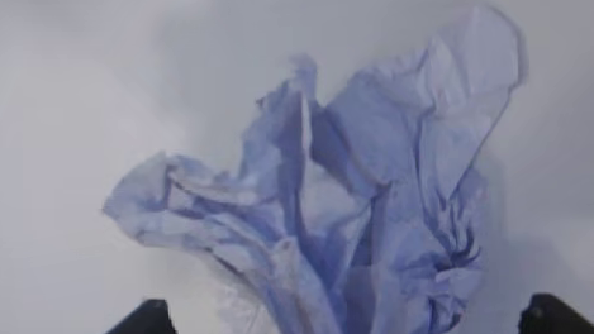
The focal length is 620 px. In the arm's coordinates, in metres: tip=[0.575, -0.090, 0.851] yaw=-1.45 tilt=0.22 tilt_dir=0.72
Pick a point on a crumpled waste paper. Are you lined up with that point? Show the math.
Crumpled waste paper: at (347, 272)
Spot straight below the gripper: (343, 315)
Offset right in the image ≈ 0.001 m
Offset up in the image ≈ 0.007 m
Image right, in the arm's axes = (cos(yaw), sin(yaw)) = (cos(-1.45), sin(-1.45)) = (0.121, -0.993)
Image up, in the arm's axes = (-sin(yaw), cos(yaw)) = (0.993, 0.121)
Move = offset right × image right + offset up × image up = 0.001 × (0.121, -0.993) + 0.007 × (0.993, 0.121) = (0.007, 0.000) m
Goal = tip + move = (0.575, -0.090) + (0.007, 0.000) = (0.582, -0.090) m
Distance to move = √(0.007² + 0.000²) = 0.007 m
Lined up (within 0.02 m)? 0.007 < 0.02, so yes
